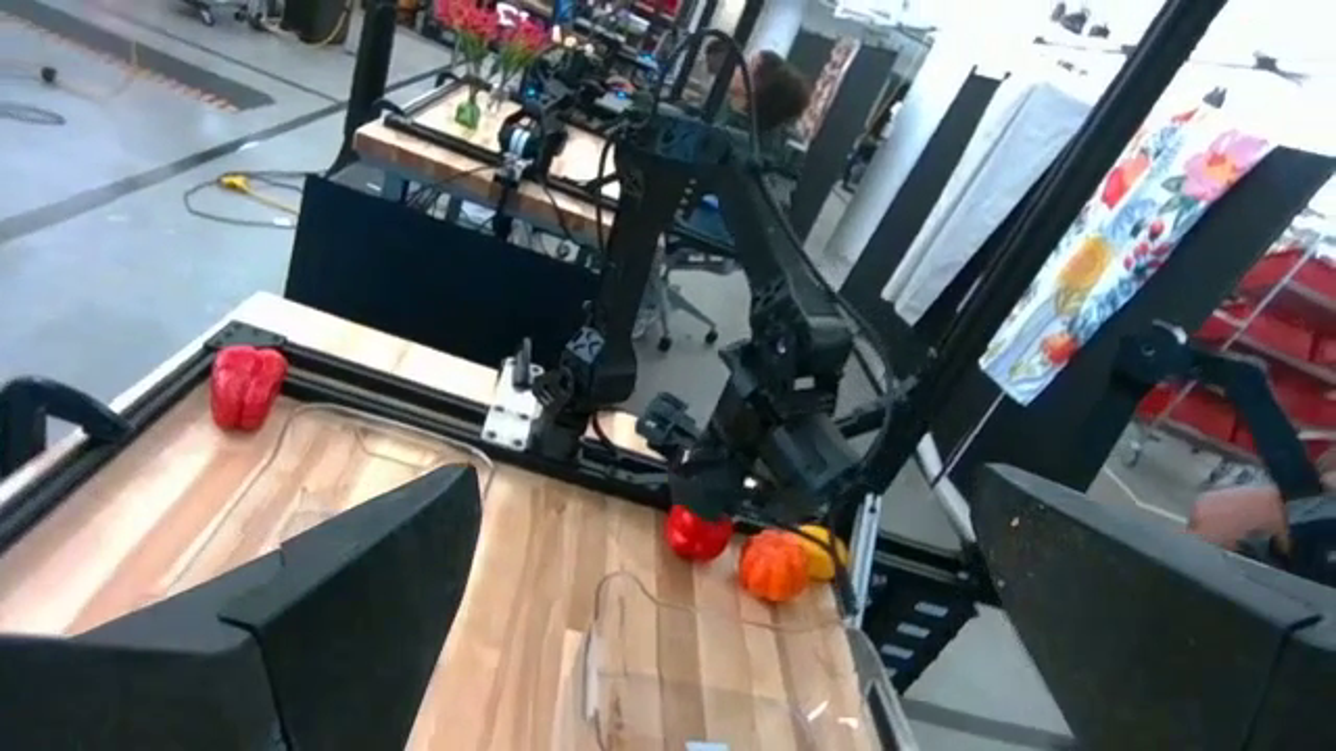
If this photo were flipped top to bottom, would the yellow lemon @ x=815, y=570 appear to the left or right of the red pepper @ x=247, y=368?
=> right
Would you be wrong to say the red pepper @ x=247, y=368 is in neither the centre nor the right of the picture?
=> no
If a printer prints this photo starting from its top edge, which of the red pepper @ x=247, y=368 or the yellow lemon gets printed first?
=> the red pepper
After turning the picture upside down, would the yellow lemon end up nearer the bottom edge than the red pepper @ x=247, y=368?
=> no
